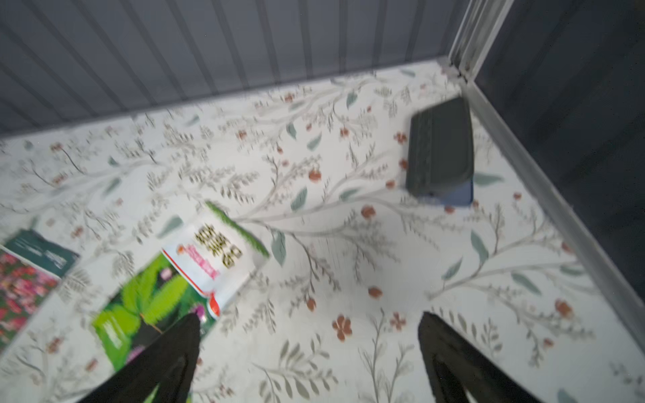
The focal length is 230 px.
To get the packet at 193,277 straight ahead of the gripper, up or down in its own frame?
down
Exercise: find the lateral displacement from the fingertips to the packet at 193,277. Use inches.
left: 4.6
